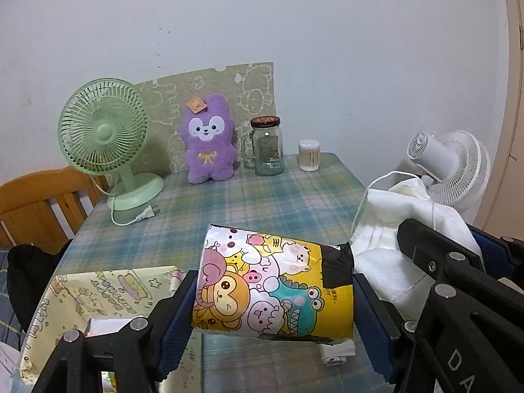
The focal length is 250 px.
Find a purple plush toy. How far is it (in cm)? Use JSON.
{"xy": [207, 131], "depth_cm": 56.9}
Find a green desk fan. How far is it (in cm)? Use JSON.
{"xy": [103, 120], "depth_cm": 39.3}
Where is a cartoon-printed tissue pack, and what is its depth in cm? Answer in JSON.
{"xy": [261, 285], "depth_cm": 10.2}
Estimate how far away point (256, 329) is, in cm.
9.3
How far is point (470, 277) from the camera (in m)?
0.06
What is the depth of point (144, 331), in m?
0.07
